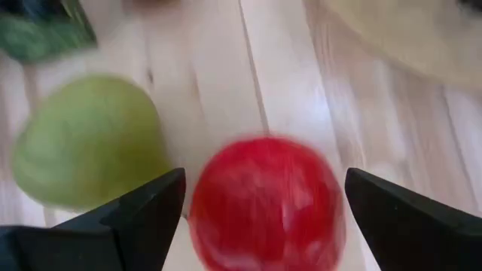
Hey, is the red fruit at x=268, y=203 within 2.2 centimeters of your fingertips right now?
Yes.
